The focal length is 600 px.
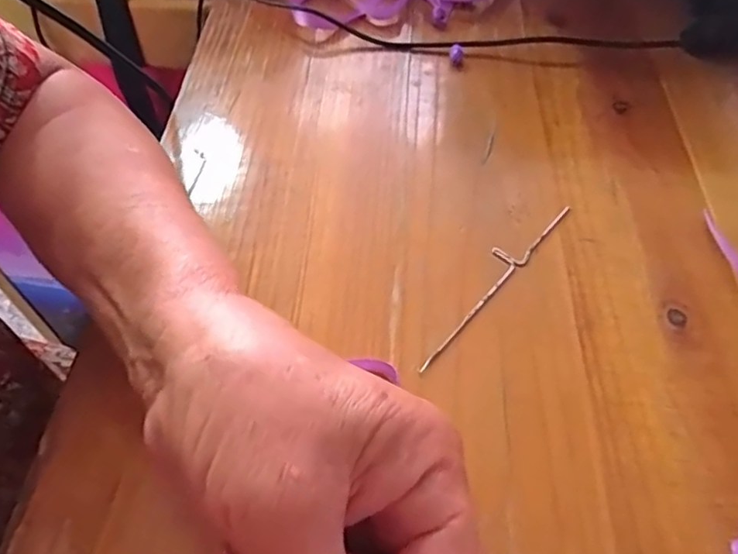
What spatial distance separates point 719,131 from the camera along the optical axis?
356 millimetres

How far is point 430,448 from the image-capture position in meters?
0.152

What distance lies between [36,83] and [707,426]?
0.325 m

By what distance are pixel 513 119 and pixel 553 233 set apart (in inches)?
3.65

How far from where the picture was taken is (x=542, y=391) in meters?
0.253

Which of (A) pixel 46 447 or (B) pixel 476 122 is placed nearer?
(A) pixel 46 447

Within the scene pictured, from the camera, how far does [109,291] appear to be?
0.690 ft

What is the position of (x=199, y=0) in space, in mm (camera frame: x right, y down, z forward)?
(-137, -225, 485)

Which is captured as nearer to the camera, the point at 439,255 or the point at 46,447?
the point at 46,447

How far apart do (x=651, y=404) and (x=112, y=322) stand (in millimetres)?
215

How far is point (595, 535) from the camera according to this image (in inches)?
8.60

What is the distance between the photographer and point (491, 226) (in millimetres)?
304

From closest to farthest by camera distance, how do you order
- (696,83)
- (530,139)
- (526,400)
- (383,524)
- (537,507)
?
(383,524)
(537,507)
(526,400)
(530,139)
(696,83)

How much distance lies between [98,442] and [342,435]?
0.475 ft

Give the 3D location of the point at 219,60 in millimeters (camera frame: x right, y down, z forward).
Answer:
(-99, -144, 398)

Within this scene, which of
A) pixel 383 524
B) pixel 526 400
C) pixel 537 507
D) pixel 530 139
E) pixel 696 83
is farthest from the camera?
pixel 696 83

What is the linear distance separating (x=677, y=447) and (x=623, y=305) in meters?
0.067

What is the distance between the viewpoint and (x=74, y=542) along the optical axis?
224 millimetres

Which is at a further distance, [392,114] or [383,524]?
[392,114]

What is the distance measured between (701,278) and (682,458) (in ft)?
0.306

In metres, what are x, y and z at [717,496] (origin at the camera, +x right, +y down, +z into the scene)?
(0.133, 0.084, 0.225)

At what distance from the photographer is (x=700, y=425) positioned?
24.3 cm

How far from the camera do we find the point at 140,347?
183 mm
